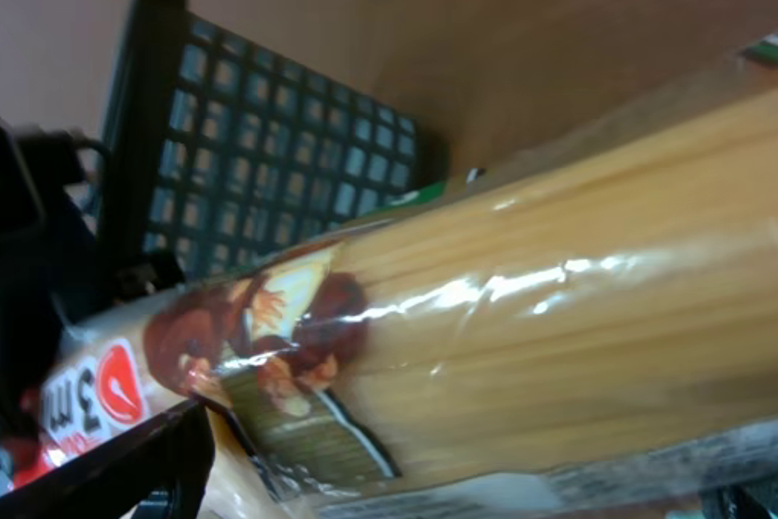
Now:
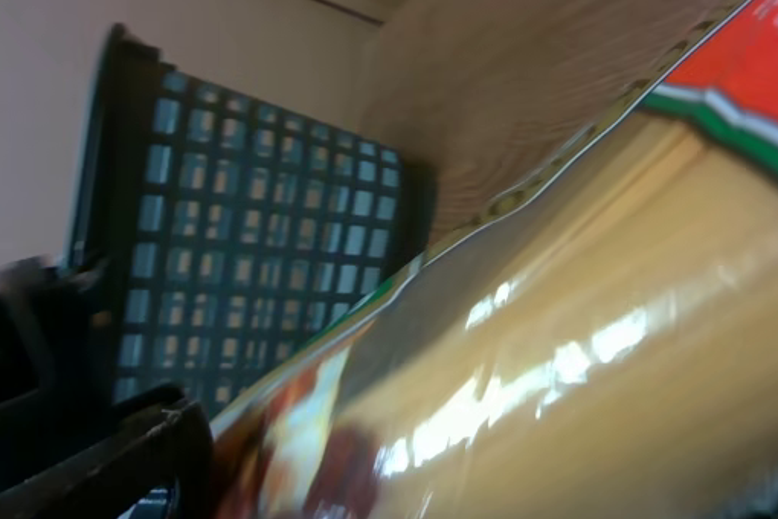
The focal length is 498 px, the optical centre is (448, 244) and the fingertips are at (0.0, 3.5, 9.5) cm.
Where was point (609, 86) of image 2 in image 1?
[646, 71]
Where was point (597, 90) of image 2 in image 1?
[632, 76]
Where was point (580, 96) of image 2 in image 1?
[613, 82]
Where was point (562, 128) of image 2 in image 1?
[586, 113]
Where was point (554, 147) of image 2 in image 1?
[577, 127]
